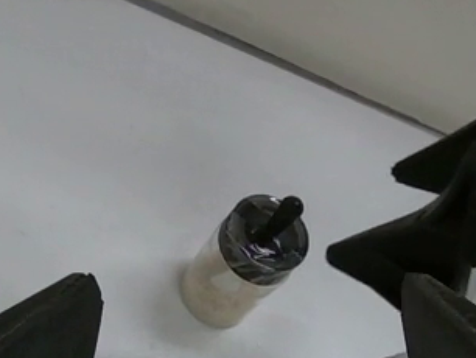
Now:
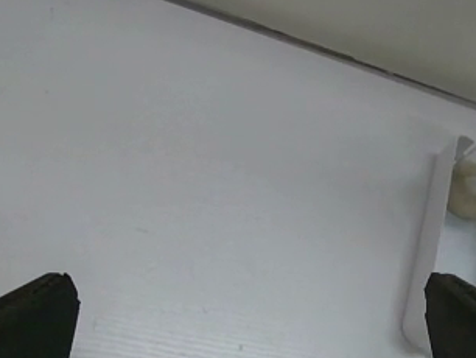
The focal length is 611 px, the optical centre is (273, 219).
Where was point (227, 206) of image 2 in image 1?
hidden
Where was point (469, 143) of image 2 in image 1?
out of view
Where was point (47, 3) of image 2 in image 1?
[140, 47]
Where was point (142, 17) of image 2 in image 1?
[223, 66]
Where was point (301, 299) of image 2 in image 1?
[350, 346]
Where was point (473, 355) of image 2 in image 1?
on the gripper
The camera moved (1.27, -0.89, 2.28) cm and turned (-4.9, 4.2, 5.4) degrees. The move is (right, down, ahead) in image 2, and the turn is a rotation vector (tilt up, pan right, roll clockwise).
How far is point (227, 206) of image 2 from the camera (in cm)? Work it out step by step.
Match in image 1: hidden, so can't triangulate
Depth by eye ≈ 54.2 cm
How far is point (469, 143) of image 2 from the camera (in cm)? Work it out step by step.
Match in image 1: out of view, so can't triangulate
Depth by eye ≈ 69.5 cm
